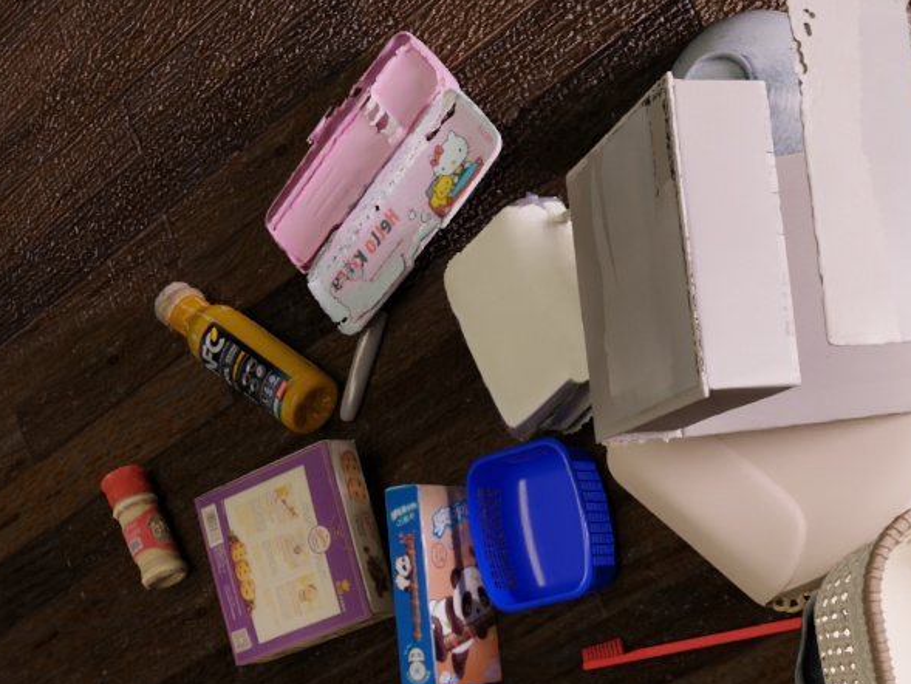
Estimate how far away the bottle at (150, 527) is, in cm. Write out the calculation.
Edge pixels: (118, 467), (172, 586)
True size: about 11.4 cm
Size in pixels = sqrt((172 - 118)^2 + (586 - 467)^2) = 131 px
Focal length: about 1420 px
Depth = focal length * true size / size in pixels = 1420 * 11.4 / 131 = 123.6 cm
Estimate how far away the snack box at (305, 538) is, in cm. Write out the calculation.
Edge pixels: (272, 461), (323, 642)
True size: about 14.8 cm
Size in pixels = sqrt((323 - 272)^2 + (642 - 461)^2) = 188 px
Depth = focal length * true size / size in pixels = 1420 * 14.8 / 188 = 111.8 cm
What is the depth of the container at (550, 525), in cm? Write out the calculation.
Edge pixels: (526, 443), (561, 603)
True size: about 11.8 cm
Size in pixels = sqrt((561 - 526)^2 + (603 - 443)^2) = 164 px
Depth = focal length * true size / size in pixels = 1420 * 11.8 / 164 = 102.2 cm
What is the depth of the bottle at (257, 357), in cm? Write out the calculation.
Edge pixels: (161, 291), (331, 419)
True size: about 17.5 cm
Size in pixels = sqrt((331 - 161)^2 + (419 - 291)^2) = 213 px
Depth = focal length * true size / size in pixels = 1420 * 17.5 / 213 = 116.7 cm
